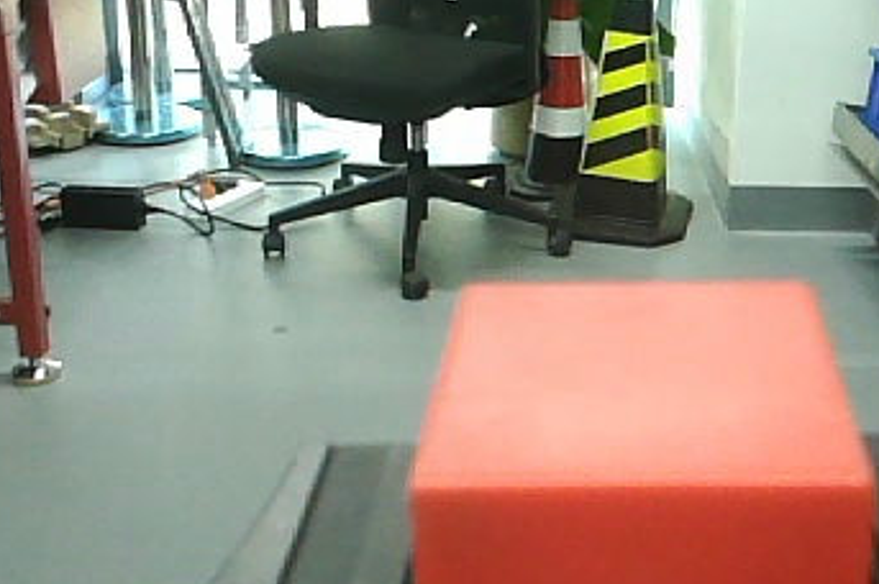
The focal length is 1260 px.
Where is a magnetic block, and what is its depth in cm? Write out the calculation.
Pixel: (644, 490)
Edges: (417, 560), (870, 556)
Size in pixels = √((870 - 417)² + (560 - 556)²) = 453 px
Real size ≈ 3.1 cm
Depth = focal length · real size / size in pixels = 1260 · 3.1 / 453 = 8.6 cm
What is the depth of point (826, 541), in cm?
8.6
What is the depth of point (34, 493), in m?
1.914
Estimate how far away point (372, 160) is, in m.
3.489
